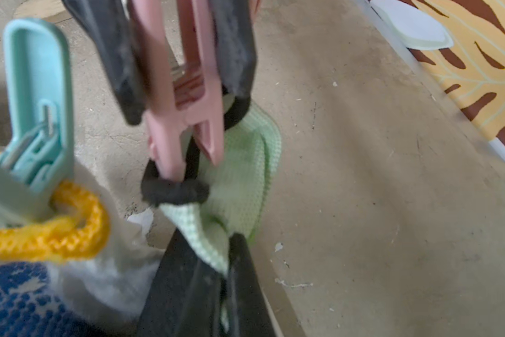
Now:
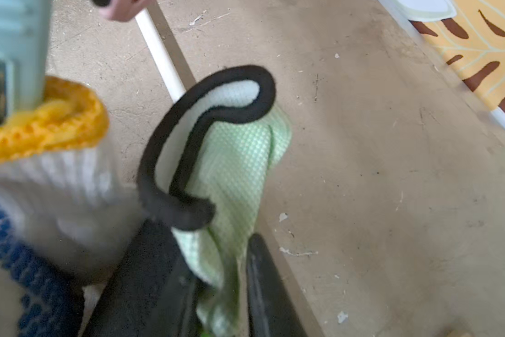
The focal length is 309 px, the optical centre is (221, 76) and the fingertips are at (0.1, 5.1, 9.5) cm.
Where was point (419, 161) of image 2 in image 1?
[415, 192]
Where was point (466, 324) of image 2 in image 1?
out of view
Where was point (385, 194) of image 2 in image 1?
[381, 225]
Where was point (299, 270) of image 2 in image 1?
[295, 302]
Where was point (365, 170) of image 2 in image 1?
[361, 201]
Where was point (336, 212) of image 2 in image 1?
[332, 243]
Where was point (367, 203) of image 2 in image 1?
[363, 235]
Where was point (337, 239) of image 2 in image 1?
[332, 270]
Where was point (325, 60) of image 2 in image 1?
[323, 88]
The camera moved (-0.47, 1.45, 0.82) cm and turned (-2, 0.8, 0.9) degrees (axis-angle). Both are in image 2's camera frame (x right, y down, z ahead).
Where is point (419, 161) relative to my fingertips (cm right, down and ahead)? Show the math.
In image 1: (415, 192)
Lens distortion: small, but non-square pixels can throw off triangulation
Depth by eye ≈ 28.1 cm
Right of the camera ≈ 18.0 cm
Down from the camera ≈ 7.2 cm
Offset = (right, down, depth) - fingertips = (18.0, 7.2, 28.1) - (0.1, 5.1, 9.5) = (17.9, 2.1, 18.6) cm
Between the fingers? no
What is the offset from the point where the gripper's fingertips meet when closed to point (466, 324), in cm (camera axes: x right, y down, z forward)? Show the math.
In image 1: out of view, so can't triangulate
Depth by eye ≈ 22.6 cm
Right of the camera ≈ 18.0 cm
Down from the camera ≈ 17.0 cm
Offset = (right, down, depth) - fingertips = (18.0, 17.0, 22.6) - (0.1, 5.1, 9.5) = (17.9, 11.9, 13.1) cm
Between the fingers? no
